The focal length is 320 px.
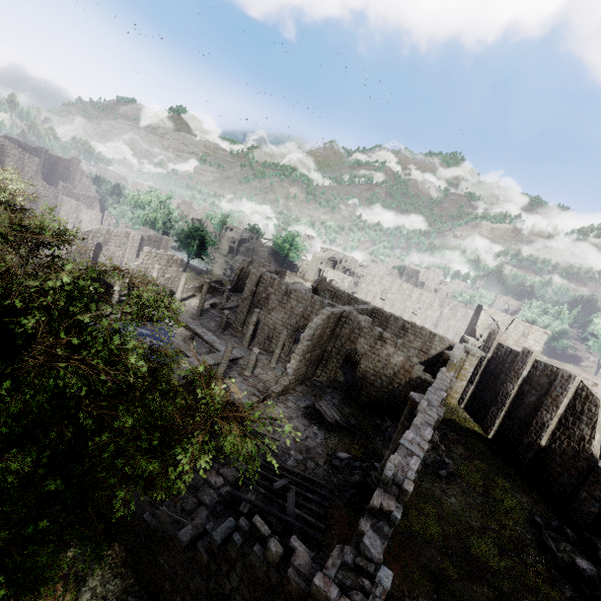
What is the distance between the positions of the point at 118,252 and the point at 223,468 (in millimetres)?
36533

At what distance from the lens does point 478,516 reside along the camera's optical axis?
17817 millimetres

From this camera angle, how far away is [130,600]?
10.0 metres

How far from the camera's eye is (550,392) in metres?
23.6

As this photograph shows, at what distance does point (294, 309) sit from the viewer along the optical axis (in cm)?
3048

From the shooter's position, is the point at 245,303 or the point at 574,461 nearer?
the point at 574,461

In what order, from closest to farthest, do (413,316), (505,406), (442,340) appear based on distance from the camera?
(505,406)
(442,340)
(413,316)

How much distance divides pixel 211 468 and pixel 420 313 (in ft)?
209

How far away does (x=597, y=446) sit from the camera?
66.0ft

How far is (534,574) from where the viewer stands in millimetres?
15181

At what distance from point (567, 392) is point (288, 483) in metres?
20.7

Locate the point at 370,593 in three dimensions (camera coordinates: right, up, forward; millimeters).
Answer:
(1511, -6321, 6879)

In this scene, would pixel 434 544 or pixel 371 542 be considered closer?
pixel 371 542

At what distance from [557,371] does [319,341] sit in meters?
18.2

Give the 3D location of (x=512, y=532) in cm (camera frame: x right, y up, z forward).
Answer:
(1162, -1271, 1745)

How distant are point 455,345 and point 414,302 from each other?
42.9 m

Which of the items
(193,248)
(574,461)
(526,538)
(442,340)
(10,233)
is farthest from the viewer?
(193,248)

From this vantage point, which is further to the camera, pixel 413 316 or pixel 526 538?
pixel 413 316

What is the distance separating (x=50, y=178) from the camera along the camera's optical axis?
5673cm

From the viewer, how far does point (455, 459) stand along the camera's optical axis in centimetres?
2303

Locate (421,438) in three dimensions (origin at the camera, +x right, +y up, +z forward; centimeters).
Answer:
(433, -493, 1133)

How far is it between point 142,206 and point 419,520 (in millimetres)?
68246

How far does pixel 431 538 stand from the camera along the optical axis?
617 inches
